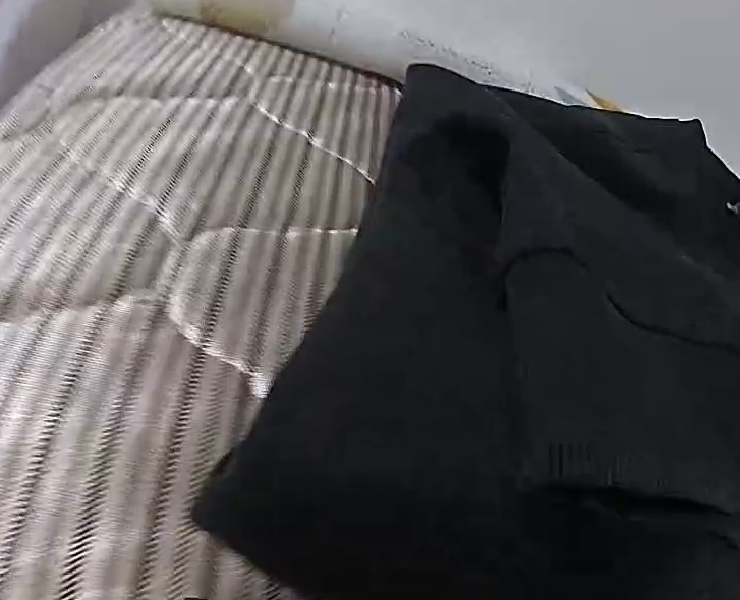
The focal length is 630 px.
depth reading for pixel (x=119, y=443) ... 6.0 in
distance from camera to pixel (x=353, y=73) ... 15.1 in
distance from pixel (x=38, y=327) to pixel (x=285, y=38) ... 10.5 in
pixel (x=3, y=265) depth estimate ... 7.1 in
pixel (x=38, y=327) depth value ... 6.6 in
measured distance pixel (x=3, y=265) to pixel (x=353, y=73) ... 10.3 in
